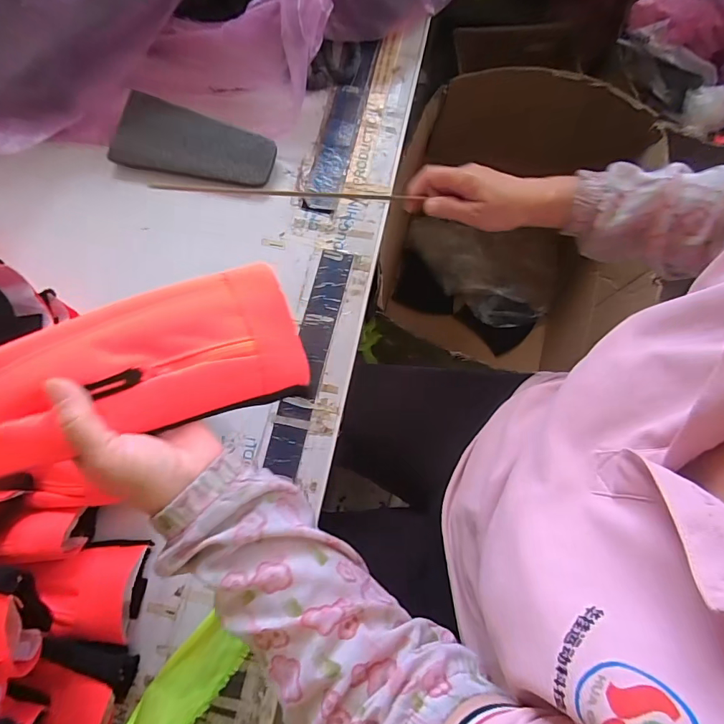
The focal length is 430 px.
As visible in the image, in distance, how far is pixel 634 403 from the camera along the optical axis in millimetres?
276

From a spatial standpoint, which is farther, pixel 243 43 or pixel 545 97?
pixel 545 97

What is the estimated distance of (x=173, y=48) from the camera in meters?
0.555

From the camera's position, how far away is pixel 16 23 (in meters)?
0.488

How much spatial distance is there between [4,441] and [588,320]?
1.084m

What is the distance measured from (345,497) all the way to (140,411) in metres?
0.936

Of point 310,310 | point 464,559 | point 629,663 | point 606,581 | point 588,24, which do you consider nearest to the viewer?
point 629,663

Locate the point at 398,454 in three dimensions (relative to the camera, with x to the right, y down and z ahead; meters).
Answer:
(0.047, 0.120, 0.553)

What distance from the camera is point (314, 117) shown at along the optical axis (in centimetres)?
57.1

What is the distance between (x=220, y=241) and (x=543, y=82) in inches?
31.29

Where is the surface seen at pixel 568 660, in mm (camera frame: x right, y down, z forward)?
(92, 133, 189)

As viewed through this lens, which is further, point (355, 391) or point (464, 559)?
point (355, 391)

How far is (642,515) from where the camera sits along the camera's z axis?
225 mm

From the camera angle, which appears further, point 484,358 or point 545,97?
point 484,358

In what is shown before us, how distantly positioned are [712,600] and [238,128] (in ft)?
2.040

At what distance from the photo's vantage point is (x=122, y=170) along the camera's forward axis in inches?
21.64

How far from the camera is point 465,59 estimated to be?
4.054 feet

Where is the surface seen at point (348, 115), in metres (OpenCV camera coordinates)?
(-0.018, -0.334, 0.576)

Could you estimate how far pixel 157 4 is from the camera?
0.573m

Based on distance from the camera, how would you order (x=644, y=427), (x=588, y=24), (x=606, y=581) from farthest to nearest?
(x=588, y=24) → (x=644, y=427) → (x=606, y=581)

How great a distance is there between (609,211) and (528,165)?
0.685 metres

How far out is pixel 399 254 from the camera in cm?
128.3

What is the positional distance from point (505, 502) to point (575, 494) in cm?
5.5
